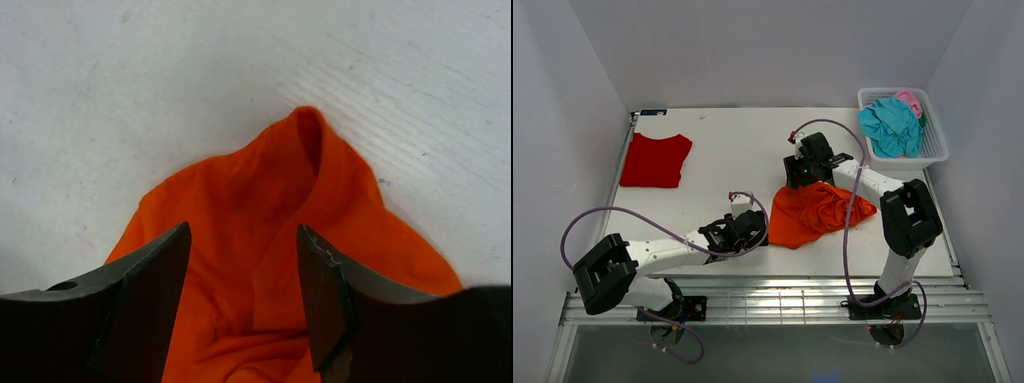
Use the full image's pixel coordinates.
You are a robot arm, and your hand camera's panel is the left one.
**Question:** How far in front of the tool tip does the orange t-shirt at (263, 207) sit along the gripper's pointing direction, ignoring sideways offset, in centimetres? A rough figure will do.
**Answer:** Approximately 4 centimeters.

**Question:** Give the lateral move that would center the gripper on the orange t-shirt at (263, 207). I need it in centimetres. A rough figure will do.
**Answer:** Right 1 centimeter.

